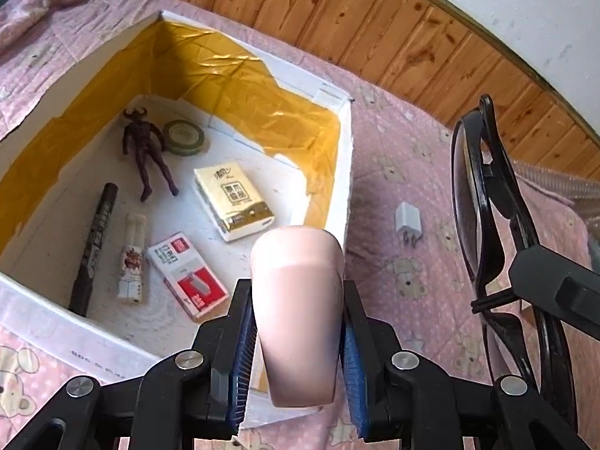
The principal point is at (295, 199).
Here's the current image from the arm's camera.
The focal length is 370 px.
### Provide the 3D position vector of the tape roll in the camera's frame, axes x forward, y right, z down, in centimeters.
(39.0, -12.1, -6.7)

